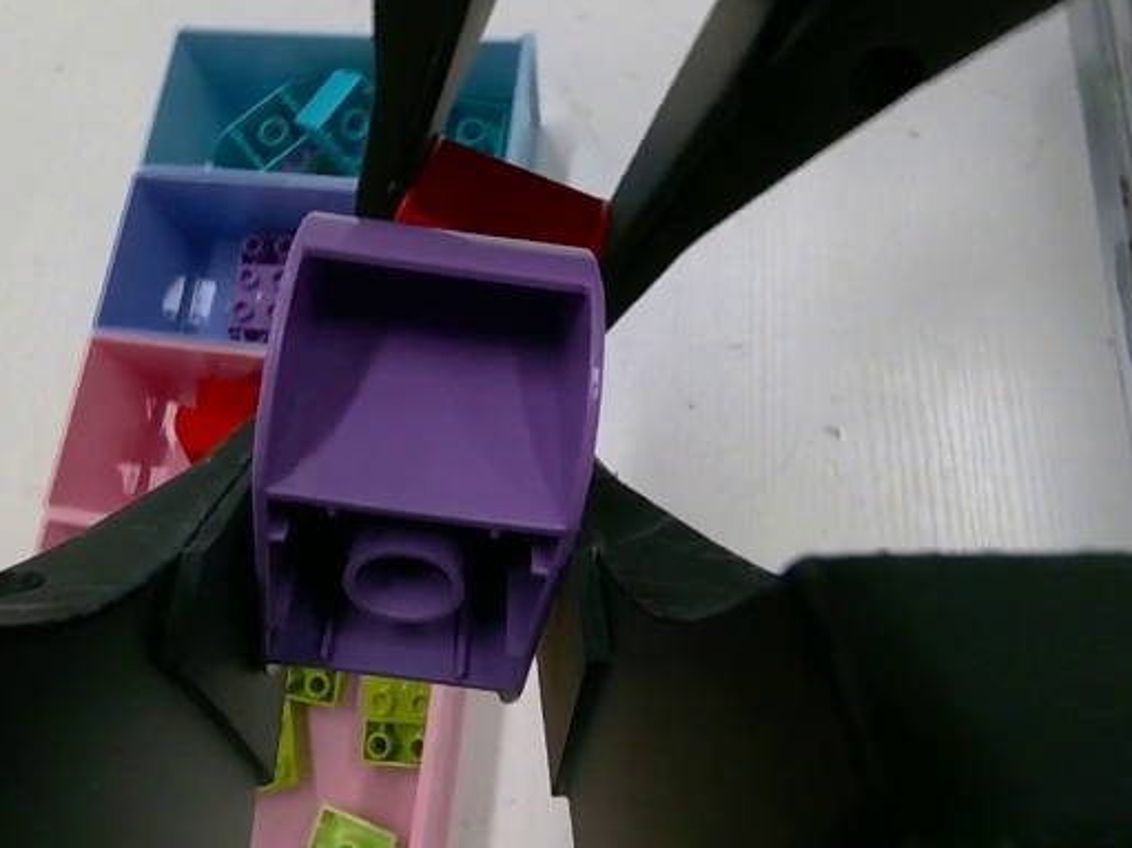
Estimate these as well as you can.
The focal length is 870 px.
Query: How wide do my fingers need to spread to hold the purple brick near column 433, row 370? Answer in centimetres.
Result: From the image, the width of the purple brick near column 433, row 370 is estimated at 3.5 cm.
